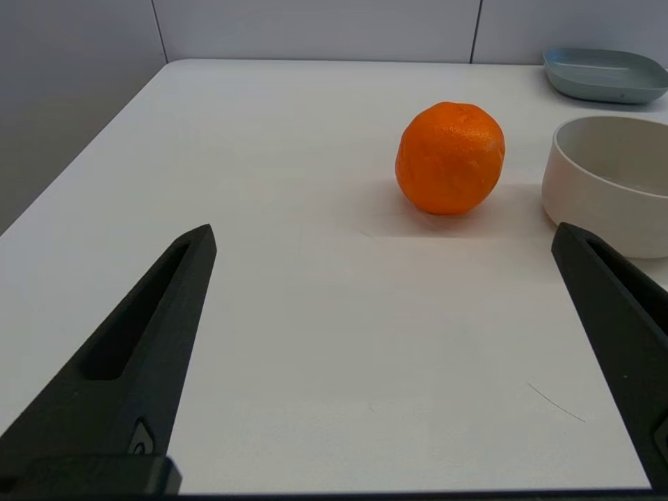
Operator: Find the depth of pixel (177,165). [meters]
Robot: Seen from the camera, pixel (177,165) lies at a depth of 0.398 meters.
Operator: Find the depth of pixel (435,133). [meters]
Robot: Seen from the camera, pixel (435,133) lies at a depth of 0.286 meters.
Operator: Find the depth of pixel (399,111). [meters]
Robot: Seen from the camera, pixel (399,111) lies at a depth of 0.475 meters.
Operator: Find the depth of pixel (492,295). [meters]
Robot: Seen from the camera, pixel (492,295) lies at a depth of 0.270 meters.
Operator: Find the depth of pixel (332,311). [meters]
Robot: Seen from the camera, pixel (332,311) lies at a depth of 0.264 meters.
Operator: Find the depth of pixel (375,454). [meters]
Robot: Seen from the camera, pixel (375,454) lies at a depth of 0.198 meters.
